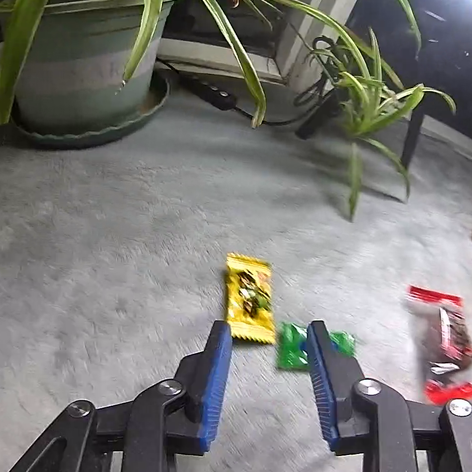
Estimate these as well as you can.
Input: Teleop here, how wide is the yellow packet seen at <250, 320> so I can set the jaws?
1. 0.3 cm
2. 2.5 cm
3. 0.6 cm
4. 1.3 cm
Output: 2
Input: How far off is the yellow packet seen at <250, 320> from whoever took this picture?
1. 15.7 cm
2. 30.5 cm
Output: 1
Input: I want to know how far the green packet seen at <292, 356> is from the camera.
1. 15.5 cm
2. 33.2 cm
3. 7.3 cm
Output: 1
